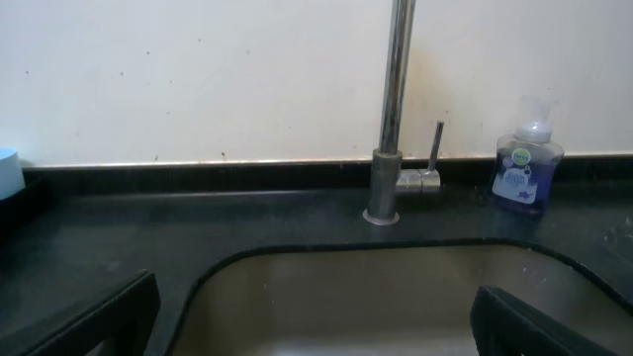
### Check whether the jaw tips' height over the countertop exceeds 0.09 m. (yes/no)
yes

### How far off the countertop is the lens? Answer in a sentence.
The camera is at 0.247 m.

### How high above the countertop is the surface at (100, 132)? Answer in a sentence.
Its height is 0.104 m.

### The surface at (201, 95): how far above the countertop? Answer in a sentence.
It's 0.154 m up.

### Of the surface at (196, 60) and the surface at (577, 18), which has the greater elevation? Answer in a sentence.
The surface at (577, 18) is higher.

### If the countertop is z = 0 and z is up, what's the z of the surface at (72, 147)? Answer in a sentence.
It's 0.082 m up.

